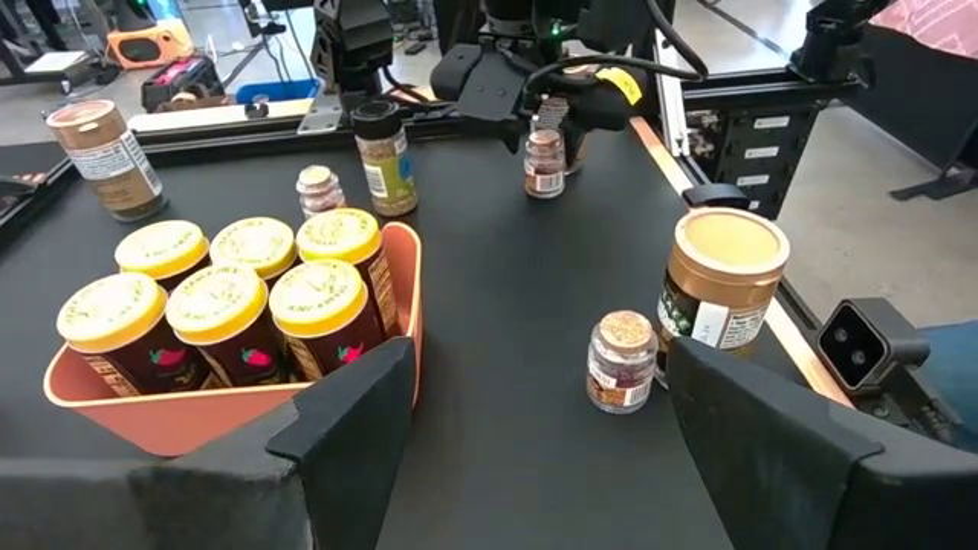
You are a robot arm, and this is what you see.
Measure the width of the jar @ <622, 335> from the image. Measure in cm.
3.8 centimetres
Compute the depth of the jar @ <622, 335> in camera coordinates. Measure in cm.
28.8 centimetres
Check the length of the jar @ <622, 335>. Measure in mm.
66 millimetres
